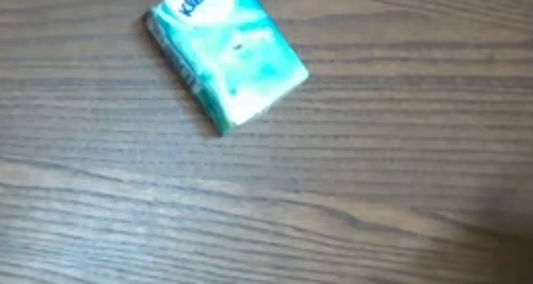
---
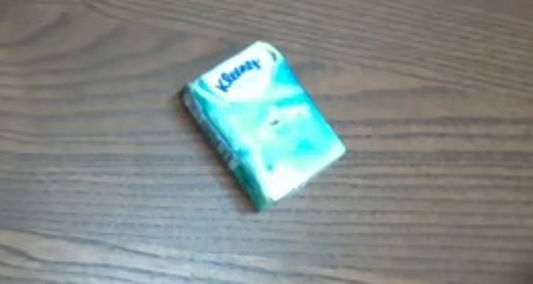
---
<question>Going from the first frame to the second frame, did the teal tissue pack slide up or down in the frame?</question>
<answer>down</answer>
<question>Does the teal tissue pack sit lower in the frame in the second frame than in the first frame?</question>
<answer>yes</answer>
